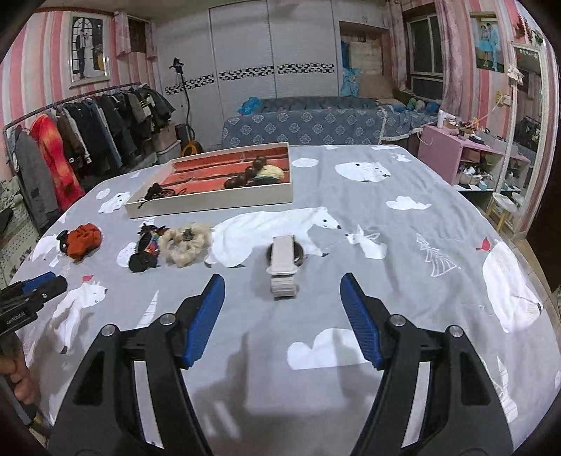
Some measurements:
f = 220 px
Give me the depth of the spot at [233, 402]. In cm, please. 11.8
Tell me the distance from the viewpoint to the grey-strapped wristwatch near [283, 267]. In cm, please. 18.9
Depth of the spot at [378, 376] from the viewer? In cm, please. 12.2
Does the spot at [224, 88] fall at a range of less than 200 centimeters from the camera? no
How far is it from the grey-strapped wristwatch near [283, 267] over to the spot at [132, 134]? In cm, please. 235.9
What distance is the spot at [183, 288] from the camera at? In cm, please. 21.8
